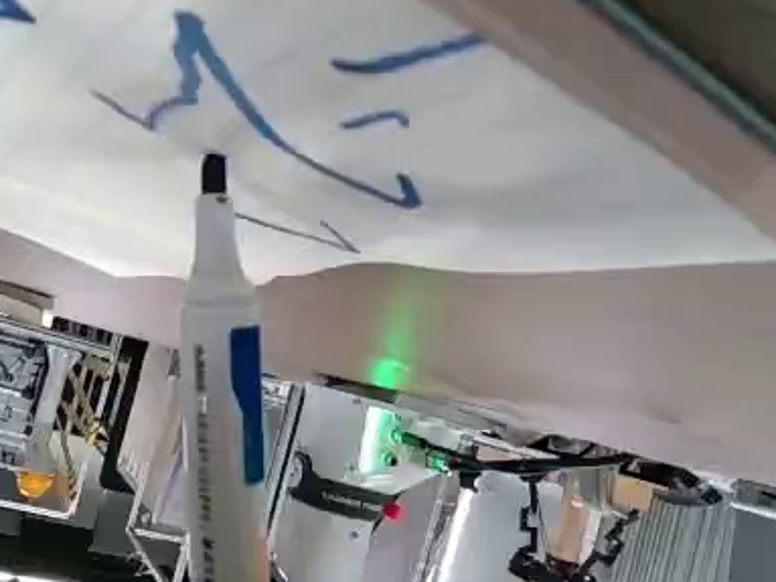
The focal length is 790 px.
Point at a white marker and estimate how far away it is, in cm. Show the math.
Position in the image: (219, 315)
Opposite edges: (190, 504), (260, 501)
Span in pixels = √((260 − 190)² + (504 − 501)²) = 70 px
True span ≈ 1.2 cm
Distance from the camera = focal length × true span ÷ span in pixels = 790 × 1.2 ÷ 70 = 13.5 cm
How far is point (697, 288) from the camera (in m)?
0.156
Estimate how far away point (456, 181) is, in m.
0.108
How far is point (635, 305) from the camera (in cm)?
18.3
